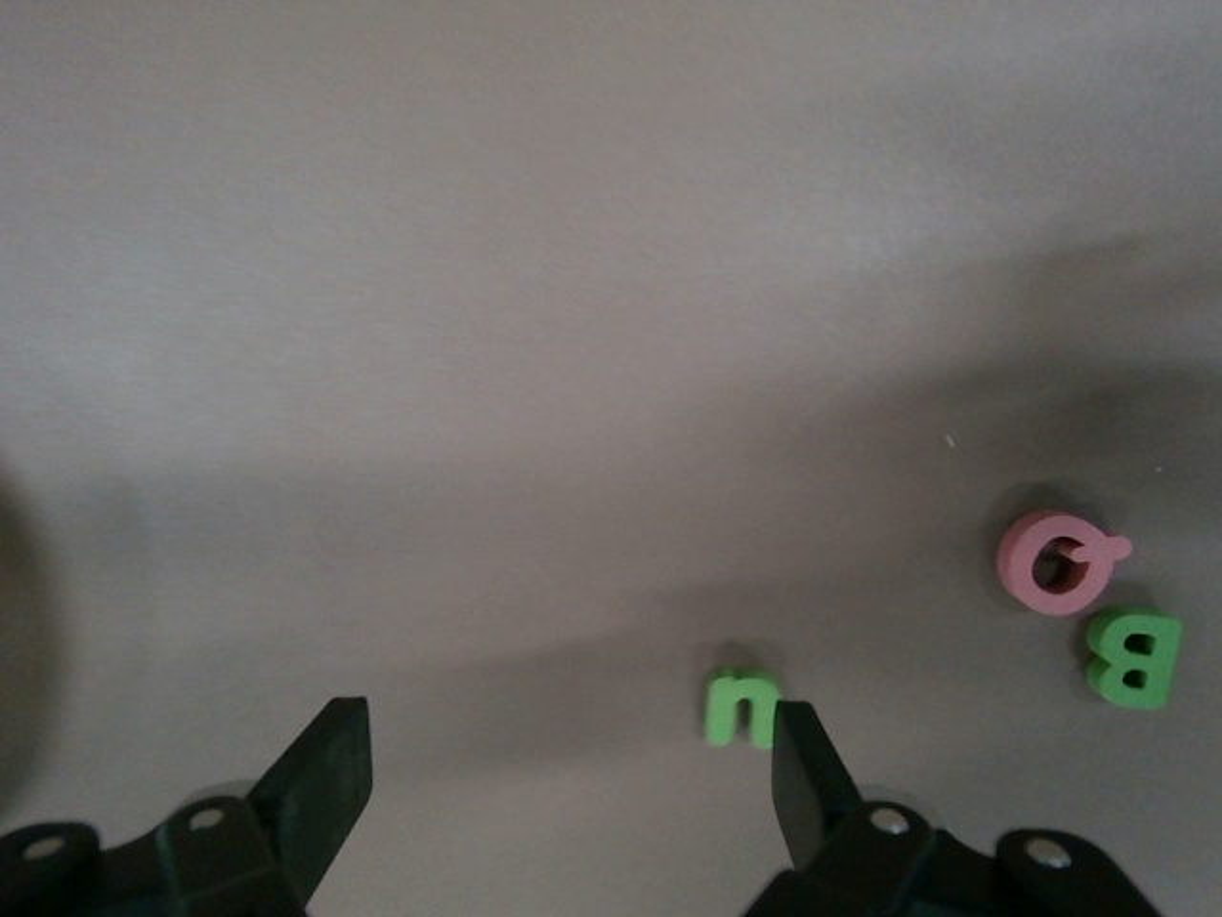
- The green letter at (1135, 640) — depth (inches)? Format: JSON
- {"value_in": 9.5}
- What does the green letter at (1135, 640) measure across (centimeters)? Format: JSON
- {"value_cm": 2.5}
